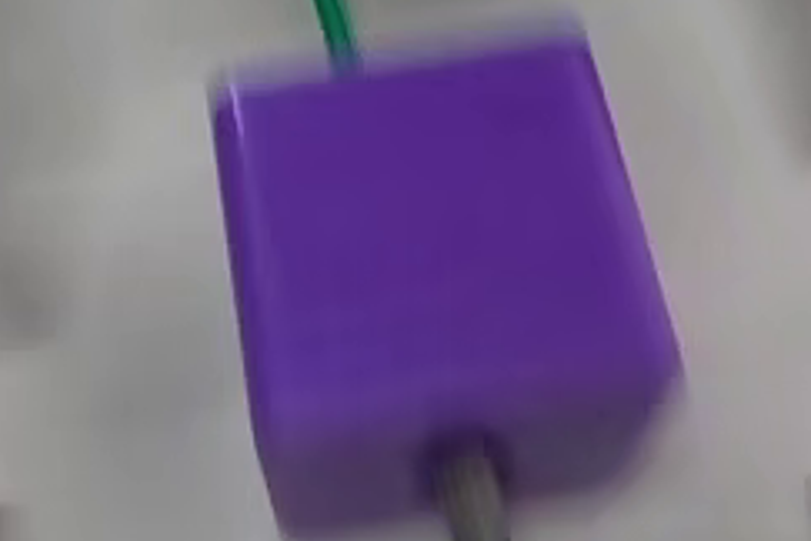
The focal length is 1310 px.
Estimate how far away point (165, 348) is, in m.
0.12
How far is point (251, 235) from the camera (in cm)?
9.6
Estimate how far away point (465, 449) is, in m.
0.10
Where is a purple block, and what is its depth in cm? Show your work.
Position in the image: (445, 272)
Edge pixels: (241, 313), (646, 246)
Size in the image = sqrt((646 - 241)^2 + (313 - 246)^2) = 411 px
Actual size ≈ 2.9 cm
Depth = focal length * actual size / size in the image = 1310 * 2.9 / 411 = 9.2 cm
